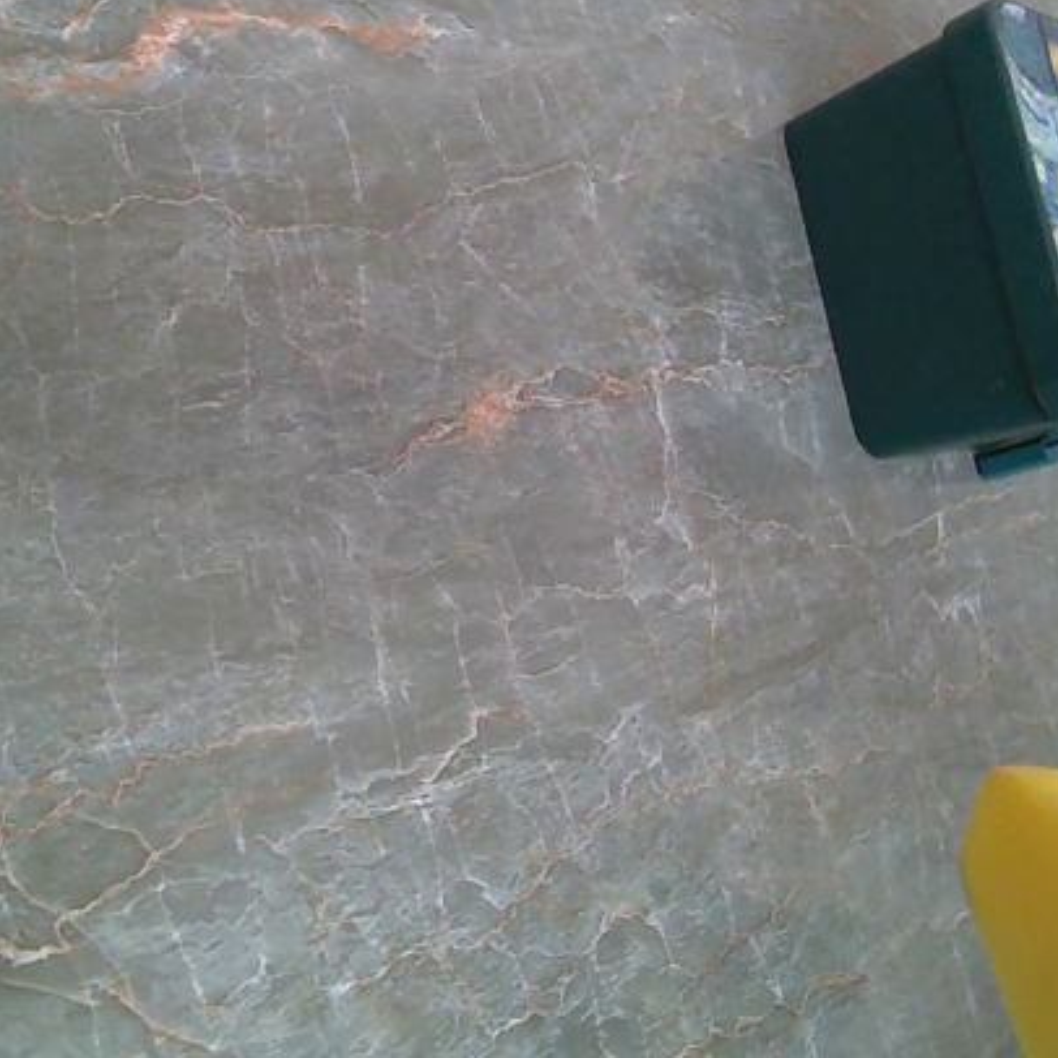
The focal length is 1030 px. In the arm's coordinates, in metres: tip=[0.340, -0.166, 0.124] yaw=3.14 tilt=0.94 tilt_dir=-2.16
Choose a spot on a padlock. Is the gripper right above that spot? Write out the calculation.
Padlock: pixel (1033, 457)
Going straight down, the gripper lands at: (80, 782)
Error right in the image ≈ 0.321 m
Error up in the image ≈ 0.102 m
Image right, in the arm's axes = (cos(yaw), sin(yaw)) = (cos(3.14), sin(3.14)) = (-1.000, 0.002)
Image up, in the arm's axes = (-sin(yaw), cos(yaw)) = (-0.002, -1.000)
Move = error right × image right + error up × image up = 0.321 × (-1.000, 0.002) + 0.102 × (-0.002, -1.000) = (-0.321, -0.101) m
Target = tip + move = (0.340, -0.166) + (-0.321, -0.101) = (0.019, -0.267) m
Length of the move = √((-0.321)² + (-0.101)²) = 0.337 m
Lined up (within 0.02 m)? 0.337 ≥ 0.02, so no
